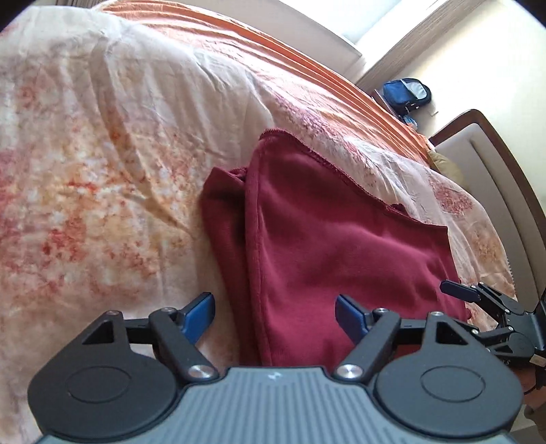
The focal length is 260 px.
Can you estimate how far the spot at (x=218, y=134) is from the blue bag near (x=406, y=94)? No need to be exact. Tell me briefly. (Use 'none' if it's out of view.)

Approximately 88 inches.

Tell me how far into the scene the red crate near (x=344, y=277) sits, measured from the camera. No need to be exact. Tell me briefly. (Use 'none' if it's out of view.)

none

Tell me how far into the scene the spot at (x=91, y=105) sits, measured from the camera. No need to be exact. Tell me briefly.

Depth: 5 inches.

